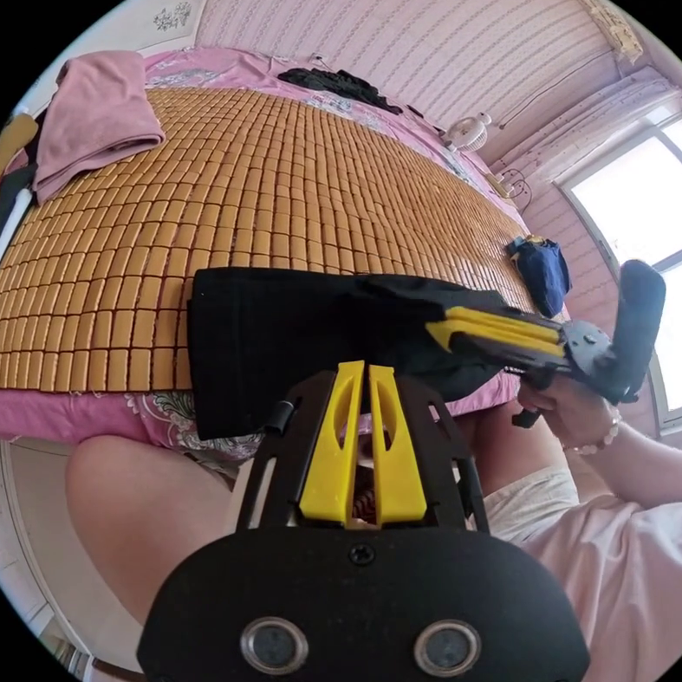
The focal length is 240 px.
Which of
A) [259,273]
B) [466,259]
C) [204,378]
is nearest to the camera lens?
[204,378]

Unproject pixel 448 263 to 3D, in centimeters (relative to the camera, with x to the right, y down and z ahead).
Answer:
(23.6, -17.7, 50.0)

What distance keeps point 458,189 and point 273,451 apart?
1065 millimetres

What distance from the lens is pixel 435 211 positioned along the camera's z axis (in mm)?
590

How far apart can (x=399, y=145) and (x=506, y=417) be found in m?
0.929

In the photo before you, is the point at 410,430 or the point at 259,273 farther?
the point at 259,273

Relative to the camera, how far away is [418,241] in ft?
1.550

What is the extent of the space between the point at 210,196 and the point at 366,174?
366mm

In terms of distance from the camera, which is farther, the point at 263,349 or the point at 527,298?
the point at 527,298

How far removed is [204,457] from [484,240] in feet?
2.963

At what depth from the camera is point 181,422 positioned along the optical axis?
8.16 inches

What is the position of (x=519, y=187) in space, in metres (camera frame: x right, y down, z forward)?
(1.470, -1.375, 1.506)

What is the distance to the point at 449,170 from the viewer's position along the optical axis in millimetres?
850

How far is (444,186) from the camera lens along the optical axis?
0.708 meters

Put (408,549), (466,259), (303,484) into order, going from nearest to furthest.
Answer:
1. (408,549)
2. (303,484)
3. (466,259)

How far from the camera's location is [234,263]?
27.7 centimetres

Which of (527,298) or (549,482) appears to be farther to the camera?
(527,298)

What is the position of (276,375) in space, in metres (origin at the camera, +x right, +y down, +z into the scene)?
(-0.065, 0.034, 0.240)

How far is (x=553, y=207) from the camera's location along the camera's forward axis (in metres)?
1.349

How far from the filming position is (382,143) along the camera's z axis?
645mm

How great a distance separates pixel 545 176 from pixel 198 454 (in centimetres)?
257.8

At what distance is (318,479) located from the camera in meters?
0.066

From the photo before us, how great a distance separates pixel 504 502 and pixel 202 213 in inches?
23.54
